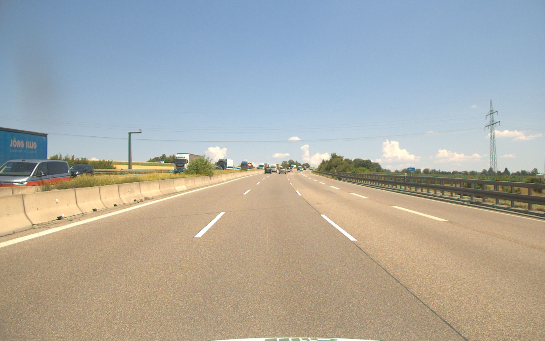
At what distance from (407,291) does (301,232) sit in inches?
217

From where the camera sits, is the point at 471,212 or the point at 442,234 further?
the point at 471,212

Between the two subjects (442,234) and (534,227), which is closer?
(442,234)

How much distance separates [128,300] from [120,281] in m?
1.02

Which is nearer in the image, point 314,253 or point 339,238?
point 314,253

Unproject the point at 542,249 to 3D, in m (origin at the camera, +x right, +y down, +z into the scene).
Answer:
(5.42, 1.58, 9.35)

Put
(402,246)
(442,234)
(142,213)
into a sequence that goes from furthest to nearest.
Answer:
(142,213), (442,234), (402,246)

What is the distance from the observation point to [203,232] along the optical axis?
36.3ft

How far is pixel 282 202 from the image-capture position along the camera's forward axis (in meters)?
22.2

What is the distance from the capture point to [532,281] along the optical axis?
6.60 m

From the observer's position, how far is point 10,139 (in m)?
31.4

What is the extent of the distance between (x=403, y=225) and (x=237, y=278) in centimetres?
799

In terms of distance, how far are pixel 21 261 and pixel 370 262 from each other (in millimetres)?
5728

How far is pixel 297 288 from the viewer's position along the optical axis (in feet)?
19.5

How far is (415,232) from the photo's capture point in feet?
38.5

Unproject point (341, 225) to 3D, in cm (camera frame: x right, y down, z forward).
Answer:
(184, 156, 1303)

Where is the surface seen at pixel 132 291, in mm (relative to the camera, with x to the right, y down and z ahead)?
(-1785, 1462, 5670)

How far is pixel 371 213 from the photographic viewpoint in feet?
55.1

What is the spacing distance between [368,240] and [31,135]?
1246 inches

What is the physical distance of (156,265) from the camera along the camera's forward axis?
729 cm

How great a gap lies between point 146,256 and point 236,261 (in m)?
1.62

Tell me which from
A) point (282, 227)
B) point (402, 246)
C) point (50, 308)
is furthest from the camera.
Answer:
point (282, 227)

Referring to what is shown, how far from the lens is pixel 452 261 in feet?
26.0
